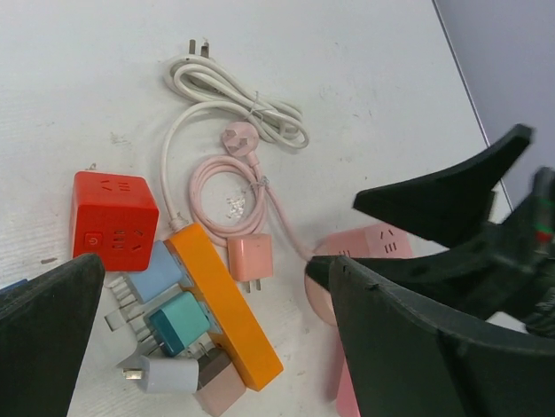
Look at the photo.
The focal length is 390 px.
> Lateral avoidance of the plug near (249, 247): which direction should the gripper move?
Left.
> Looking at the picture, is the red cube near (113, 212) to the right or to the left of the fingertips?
Left.
